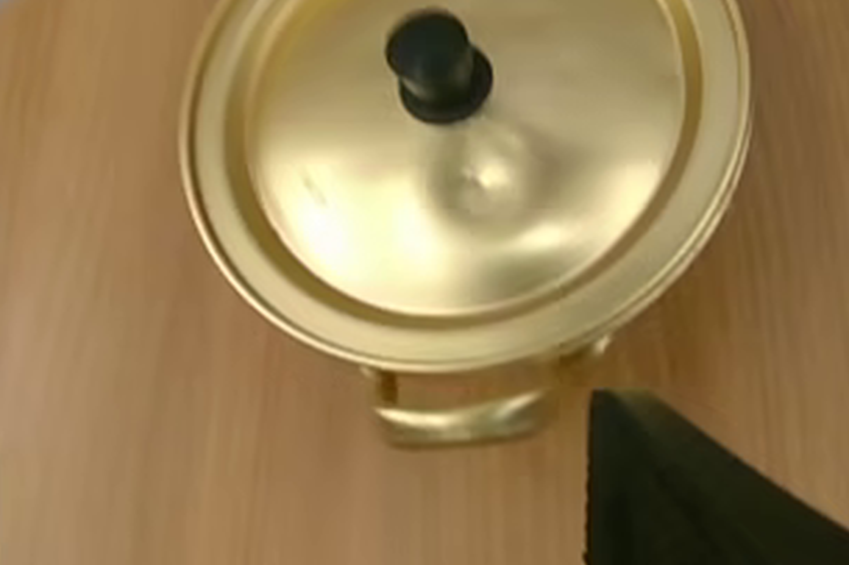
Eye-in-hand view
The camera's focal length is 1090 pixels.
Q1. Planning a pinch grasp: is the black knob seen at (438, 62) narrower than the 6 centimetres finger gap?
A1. Yes.

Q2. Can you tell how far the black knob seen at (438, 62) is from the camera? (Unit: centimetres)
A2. The depth is 30 centimetres.

